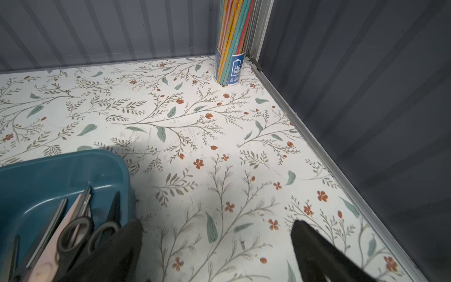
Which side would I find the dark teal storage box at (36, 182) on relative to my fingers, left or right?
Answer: left
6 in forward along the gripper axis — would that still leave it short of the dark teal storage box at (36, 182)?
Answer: nope
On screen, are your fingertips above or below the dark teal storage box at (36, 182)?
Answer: below
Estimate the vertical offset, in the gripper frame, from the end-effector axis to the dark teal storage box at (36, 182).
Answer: down by 1.6 in
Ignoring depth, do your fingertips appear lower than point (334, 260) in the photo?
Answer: nope
